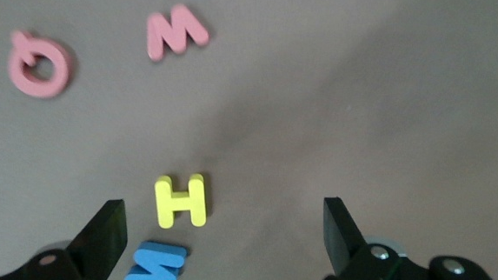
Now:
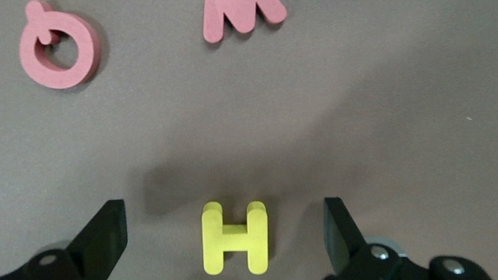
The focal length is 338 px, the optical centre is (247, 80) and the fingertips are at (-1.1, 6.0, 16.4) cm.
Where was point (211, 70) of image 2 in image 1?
[157, 79]
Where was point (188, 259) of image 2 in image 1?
[147, 218]
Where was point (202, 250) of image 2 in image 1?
[156, 211]
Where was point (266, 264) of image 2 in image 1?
[204, 219]
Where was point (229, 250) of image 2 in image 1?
[176, 210]
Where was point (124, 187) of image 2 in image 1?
[97, 168]
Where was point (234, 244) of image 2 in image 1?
[180, 206]
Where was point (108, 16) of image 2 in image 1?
[76, 41]
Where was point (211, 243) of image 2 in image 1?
[163, 206]
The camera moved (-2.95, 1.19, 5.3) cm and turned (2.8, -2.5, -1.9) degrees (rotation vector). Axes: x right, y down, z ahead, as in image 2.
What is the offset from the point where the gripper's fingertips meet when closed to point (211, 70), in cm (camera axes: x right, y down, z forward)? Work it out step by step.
Same point in image 1: (157, 79)
Lens distortion: small
With the camera's turn undone = (157, 79) rotated by (-2.8, 2.5, 1.9) degrees = (172, 93)
Disparity in x = 172 - 211 = -39 px
Pixels from centre = 172 - 247 = -75 px
Depth = (focal length × move right - pixels from centre × move ahead) / disparity = (338 × (-2.95) - (-75) × 5.3) / (-39) = (-997.1 - (-397.5)) / (-39) = -599.6 / (-39) = 15.4 cm
Right of the camera = (x - centre x) × depth / focal length = (211 - 247) × 15.4 / 338 = -1.6 cm
Down from the camera = (y - centre y) × depth / focal length = (70 - 80) × 15.4 / 338 = -0.5 cm
From the fingertips = (right, down, depth) - fingertips = (-1.6, -0.5, 15.4) - (-1.1, 6.0, 16.4) = (-0.5, -6.5, -1.0) cm
Between the fingers? no
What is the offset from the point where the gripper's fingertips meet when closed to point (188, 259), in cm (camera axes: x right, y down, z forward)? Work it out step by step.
Same point in image 1: (147, 218)
Lens distortion: small
With the camera's turn undone = (147, 218) rotated by (-2.8, 2.5, 1.9) degrees = (156, 233)
Disparity in x = 156 - 188 = -32 px
Pixels from centre = 156 - 247 = -91 px
Depth = (focal length × move right - pixels from centre × move ahead) / disparity = (338 × (-2.95) - (-91) × 5.3) / (-32) = (-997.1 - (-482.3)) / (-32) = -514.8 / (-32) = 16.1 cm
Right of the camera = (x - centre x) × depth / focal length = (188 - 247) × 16.1 / 338 = -2.8 cm
Down from the camera = (y - centre y) × depth / focal length = (259 - 80) × 16.1 / 338 = 8.5 cm
From the fingertips = (right, down, depth) - fingertips = (-2.8, 8.5, 16.1) - (-1.1, 6.0, 16.4) = (-1.7, 2.5, -0.3) cm
Between the fingers? no
